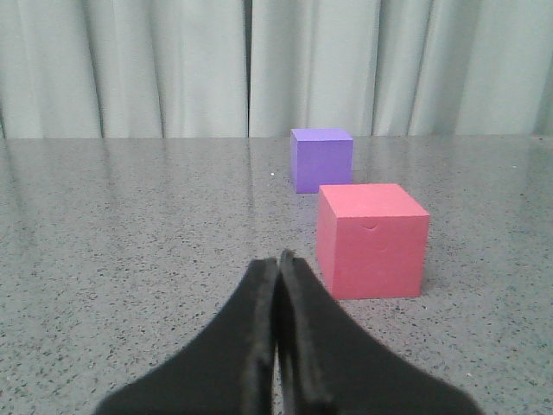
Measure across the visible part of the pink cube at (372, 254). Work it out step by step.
Physical size ≈ 8.1 cm
Edges: (372, 184), (372, 296)
Apparent size = 296 - 184 = 112 px
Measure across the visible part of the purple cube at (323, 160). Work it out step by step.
Physical size ≈ 6.6 cm
Edges: (291, 160), (352, 160)
Apparent size = 352 - 291 = 61 px
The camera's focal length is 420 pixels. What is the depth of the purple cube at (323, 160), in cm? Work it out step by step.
Distance from the camera = focal length × physical size / apparent size = 420 × 6.6 / 61 = 45.4 cm
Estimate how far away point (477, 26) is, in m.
0.694
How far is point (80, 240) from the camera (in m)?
0.362
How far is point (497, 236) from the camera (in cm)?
37.2
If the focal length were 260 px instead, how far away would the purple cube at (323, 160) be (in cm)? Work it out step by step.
Distance from the camera = focal length × physical size / apparent size = 260 × 6.6 / 61 = 28.1 cm
